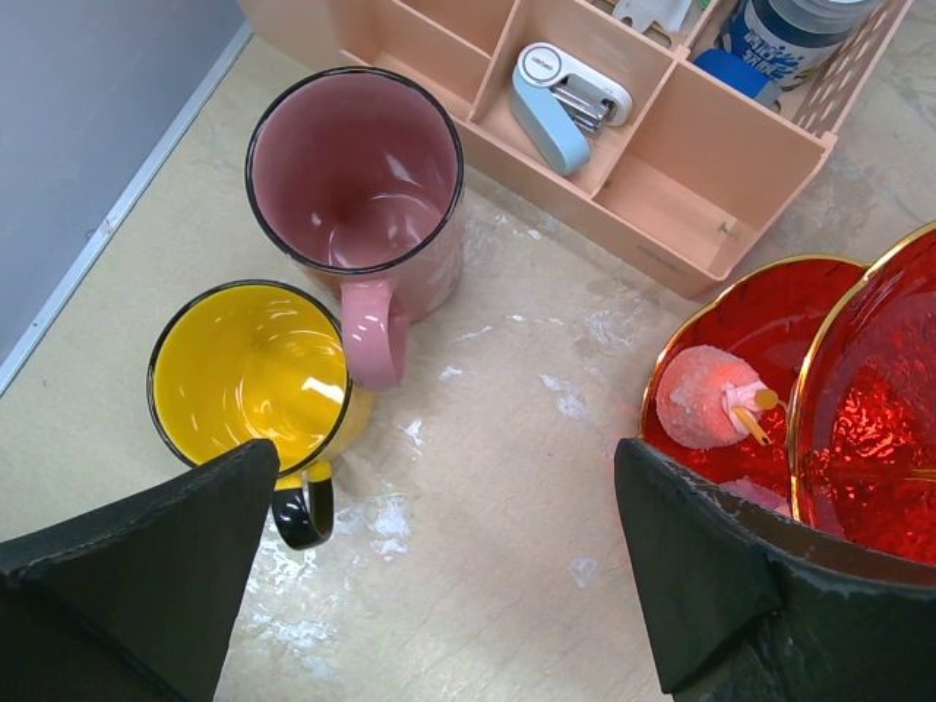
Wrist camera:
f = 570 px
Prompt: Which side of the stapler needs a block so the yellow mug at 249,364 can't slide sideways into it, left or right, from the camera's view?
Response: Left.

Prompt: If you walked around to the far side and faced the camera, would the pink mug at 356,164 be on your right or left relative to the pink sweet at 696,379?
Response: Right.

Prompt: To touch the stapler and then the pink mug at 356,164, should the gripper travel to the right or left?
Response: Left.

Prompt: To list the pink sweet after the yellow mug at 249,364 when naming things across the image from one edge to the other, which edge, right or left, do you begin at?
Response: Left.

Prompt: Viewing this photo on a small screen that starts at the top and scrolls down, which of the stapler or the yellow mug at 249,364 comes into view first?
Response: The stapler.

